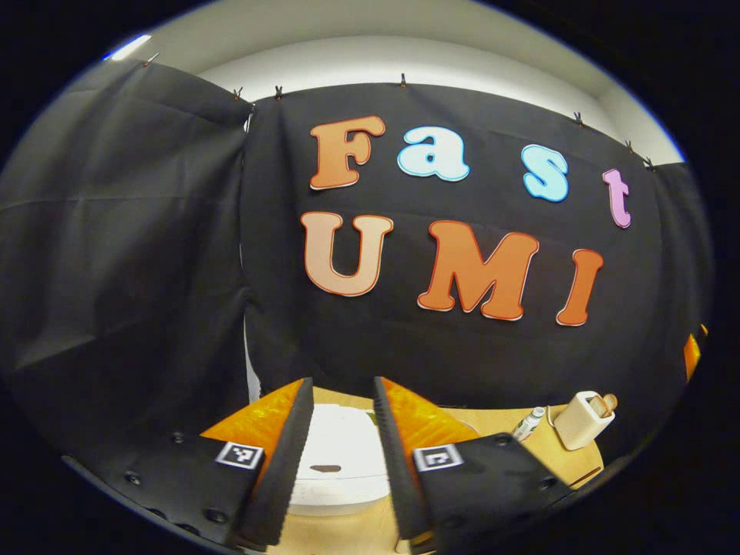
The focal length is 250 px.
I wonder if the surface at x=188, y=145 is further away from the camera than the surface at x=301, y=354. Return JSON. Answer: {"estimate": false}
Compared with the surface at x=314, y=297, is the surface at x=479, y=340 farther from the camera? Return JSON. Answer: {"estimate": false}
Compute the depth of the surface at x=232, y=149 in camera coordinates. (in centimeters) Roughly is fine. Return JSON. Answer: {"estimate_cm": 78}
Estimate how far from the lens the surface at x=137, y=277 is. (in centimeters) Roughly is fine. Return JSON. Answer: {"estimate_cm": 46}
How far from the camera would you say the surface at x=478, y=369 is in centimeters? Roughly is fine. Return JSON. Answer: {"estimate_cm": 70}
